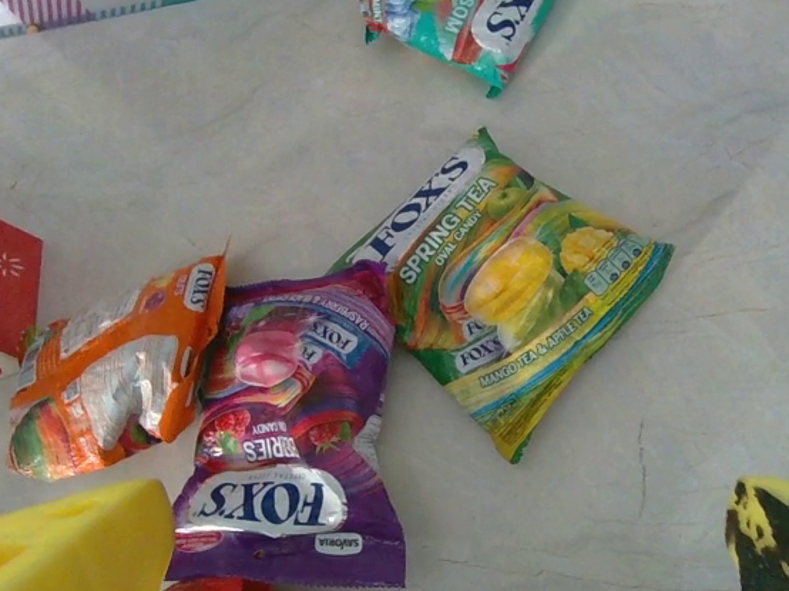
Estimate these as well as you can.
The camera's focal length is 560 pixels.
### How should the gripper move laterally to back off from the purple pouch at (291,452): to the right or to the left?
right

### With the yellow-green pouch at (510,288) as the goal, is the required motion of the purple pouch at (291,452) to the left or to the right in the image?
right

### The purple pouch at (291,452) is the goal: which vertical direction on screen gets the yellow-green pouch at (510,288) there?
down

